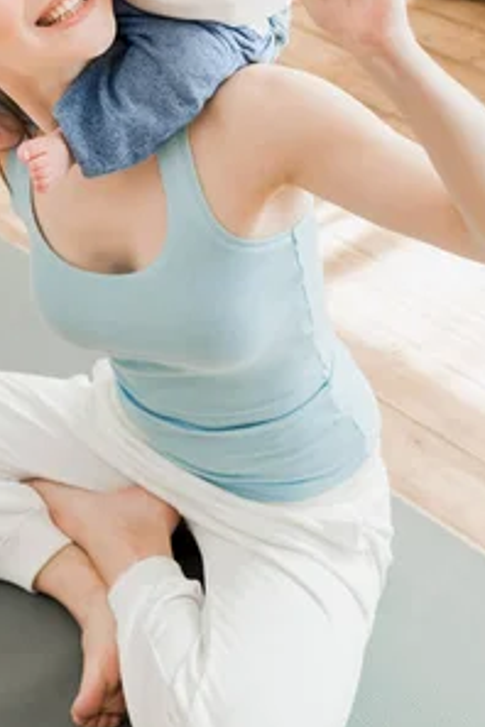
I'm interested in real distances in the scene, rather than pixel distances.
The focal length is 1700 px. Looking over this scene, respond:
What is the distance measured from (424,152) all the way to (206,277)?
24 centimetres

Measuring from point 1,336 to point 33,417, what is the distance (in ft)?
1.21

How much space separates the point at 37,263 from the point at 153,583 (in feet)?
1.12

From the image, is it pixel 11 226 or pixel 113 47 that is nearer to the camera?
pixel 113 47

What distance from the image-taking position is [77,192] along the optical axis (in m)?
1.51

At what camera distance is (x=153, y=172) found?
57.2 inches

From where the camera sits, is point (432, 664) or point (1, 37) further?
point (432, 664)

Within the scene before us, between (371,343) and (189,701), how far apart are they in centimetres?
78

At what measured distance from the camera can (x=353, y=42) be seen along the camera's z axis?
1.14m

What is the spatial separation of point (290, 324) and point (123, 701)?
0.42 metres

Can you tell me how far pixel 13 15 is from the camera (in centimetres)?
134

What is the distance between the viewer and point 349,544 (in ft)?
5.41

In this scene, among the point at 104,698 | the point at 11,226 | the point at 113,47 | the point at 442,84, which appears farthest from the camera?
the point at 11,226

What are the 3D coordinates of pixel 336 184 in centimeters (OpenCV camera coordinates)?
(7, -14, 134)

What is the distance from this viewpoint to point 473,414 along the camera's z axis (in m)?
2.09

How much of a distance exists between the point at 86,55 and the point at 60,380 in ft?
2.14

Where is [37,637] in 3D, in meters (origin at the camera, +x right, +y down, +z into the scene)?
(-0.21, 0.28, 1.78)

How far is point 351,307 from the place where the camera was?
2.27m

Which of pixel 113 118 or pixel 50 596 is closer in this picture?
pixel 113 118

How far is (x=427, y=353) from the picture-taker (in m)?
2.19

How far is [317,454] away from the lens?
64.2 inches

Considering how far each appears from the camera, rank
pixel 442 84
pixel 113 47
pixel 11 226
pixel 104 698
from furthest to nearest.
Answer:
pixel 11 226 → pixel 104 698 → pixel 113 47 → pixel 442 84

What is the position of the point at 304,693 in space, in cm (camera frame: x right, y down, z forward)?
(5, 29, 154)
